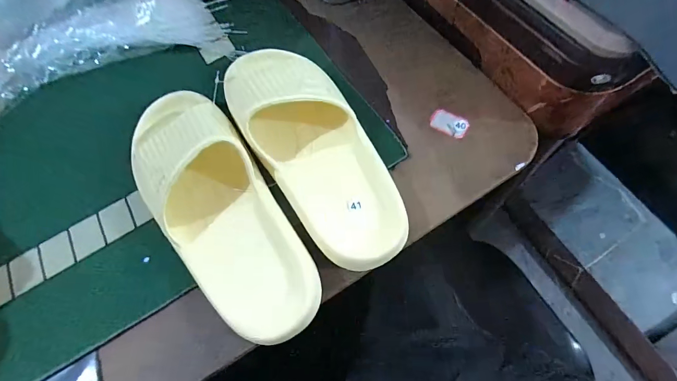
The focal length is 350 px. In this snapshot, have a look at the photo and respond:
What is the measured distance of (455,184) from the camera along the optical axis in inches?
13.04

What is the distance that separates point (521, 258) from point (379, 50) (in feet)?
2.618

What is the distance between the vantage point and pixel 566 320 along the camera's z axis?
914 millimetres

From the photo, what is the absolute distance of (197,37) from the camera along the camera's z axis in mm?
429

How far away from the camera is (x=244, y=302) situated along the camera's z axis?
28.2 centimetres

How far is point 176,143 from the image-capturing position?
0.305 m

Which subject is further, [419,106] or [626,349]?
[626,349]

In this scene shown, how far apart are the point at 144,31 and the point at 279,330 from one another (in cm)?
38.1

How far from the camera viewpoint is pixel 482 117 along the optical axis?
1.172 ft

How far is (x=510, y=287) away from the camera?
544mm

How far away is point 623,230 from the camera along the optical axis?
0.963 m

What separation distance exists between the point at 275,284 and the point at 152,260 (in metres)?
0.131

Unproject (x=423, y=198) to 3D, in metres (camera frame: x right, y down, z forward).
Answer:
(0.080, 0.008, 0.327)

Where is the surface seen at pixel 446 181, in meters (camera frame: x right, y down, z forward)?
(0.103, -0.008, 0.333)

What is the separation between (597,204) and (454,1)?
2.891 feet

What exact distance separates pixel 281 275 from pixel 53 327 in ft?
0.715

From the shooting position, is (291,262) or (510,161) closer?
(291,262)

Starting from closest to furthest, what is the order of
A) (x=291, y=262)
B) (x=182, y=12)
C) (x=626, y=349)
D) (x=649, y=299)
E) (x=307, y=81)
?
1. (x=291, y=262)
2. (x=307, y=81)
3. (x=182, y=12)
4. (x=626, y=349)
5. (x=649, y=299)

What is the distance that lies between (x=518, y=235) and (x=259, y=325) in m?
0.898

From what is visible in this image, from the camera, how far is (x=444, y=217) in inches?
12.52

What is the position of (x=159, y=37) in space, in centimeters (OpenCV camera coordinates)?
(-21.5, -18.3, 41.8)

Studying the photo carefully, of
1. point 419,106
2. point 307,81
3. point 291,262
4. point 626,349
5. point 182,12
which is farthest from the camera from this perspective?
point 626,349

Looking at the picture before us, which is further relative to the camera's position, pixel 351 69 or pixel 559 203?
pixel 559 203
